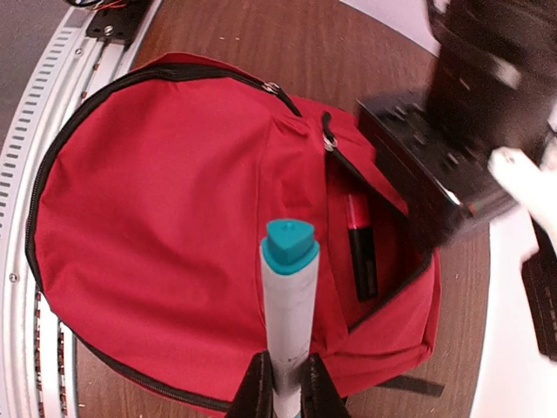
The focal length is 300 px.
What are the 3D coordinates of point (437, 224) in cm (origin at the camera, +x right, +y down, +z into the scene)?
(5.5, 0.6, 9.6)

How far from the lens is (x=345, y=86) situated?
42.6 cm

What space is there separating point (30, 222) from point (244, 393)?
0.183m

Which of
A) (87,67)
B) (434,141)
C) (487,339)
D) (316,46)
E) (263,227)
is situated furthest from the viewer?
(487,339)

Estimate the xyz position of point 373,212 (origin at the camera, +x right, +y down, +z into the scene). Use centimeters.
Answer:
(9.3, 0.6, 29.2)

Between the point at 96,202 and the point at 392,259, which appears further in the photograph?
the point at 392,259

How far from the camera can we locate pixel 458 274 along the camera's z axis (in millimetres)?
464

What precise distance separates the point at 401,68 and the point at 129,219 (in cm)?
53.0

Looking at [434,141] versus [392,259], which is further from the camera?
[392,259]

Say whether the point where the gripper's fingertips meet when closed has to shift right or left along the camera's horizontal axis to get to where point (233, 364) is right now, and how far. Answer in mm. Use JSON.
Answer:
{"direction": "left", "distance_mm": 36}

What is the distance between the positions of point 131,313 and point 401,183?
0.596ft

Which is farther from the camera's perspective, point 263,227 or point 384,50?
point 384,50

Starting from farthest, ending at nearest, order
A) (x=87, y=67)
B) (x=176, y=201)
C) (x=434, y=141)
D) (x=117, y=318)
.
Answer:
1. (x=87, y=67)
2. (x=176, y=201)
3. (x=117, y=318)
4. (x=434, y=141)

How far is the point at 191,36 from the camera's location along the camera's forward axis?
34.3 centimetres

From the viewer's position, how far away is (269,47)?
0.386 meters

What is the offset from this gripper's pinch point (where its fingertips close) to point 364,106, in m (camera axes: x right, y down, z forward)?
(0.033, -0.097, 0.025)

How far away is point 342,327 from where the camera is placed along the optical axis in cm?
19.5

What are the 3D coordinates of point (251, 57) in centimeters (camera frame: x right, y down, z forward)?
(-4.4, -20.6, 37.1)

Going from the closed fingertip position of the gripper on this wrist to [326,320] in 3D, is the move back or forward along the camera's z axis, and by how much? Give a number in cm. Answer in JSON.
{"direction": "forward", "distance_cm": 10.8}

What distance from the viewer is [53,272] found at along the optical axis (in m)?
0.157

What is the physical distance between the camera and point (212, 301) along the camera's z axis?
21.0 centimetres

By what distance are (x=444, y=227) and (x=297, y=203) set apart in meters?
0.169

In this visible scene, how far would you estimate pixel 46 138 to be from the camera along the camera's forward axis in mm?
252

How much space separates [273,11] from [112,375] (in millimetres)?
545

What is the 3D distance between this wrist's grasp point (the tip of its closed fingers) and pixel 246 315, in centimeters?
13.3

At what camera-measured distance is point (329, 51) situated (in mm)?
429

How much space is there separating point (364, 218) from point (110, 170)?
23.0 centimetres
